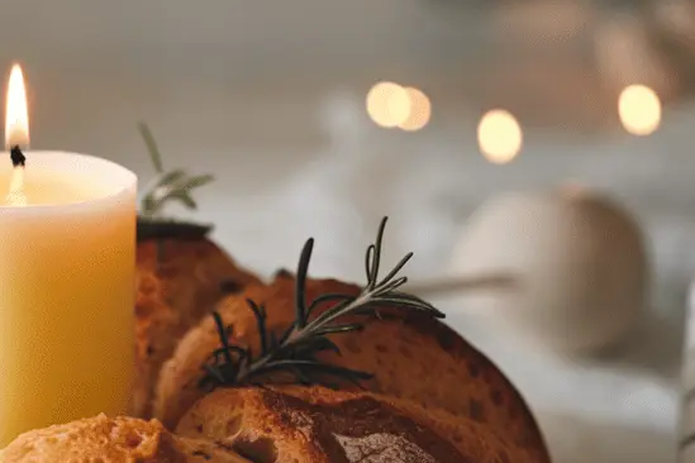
Query: depth from camera for the rosemary leaf at pixel x=309, y=327
Result: 61.9 cm
Query: depth from camera for the surface at x=609, y=301
Result: 92.6 cm
Query: depth from camera for the butter candle at pixel x=12, y=295
Result: 59.0 cm
Query: depth from camera for the surface at x=32, y=405
Result: 60.3 cm
Query: depth from camera for the surface at x=41, y=313
Result: 59.3 cm
Query: depth from camera for the surface at x=12, y=382
Result: 60.0 cm
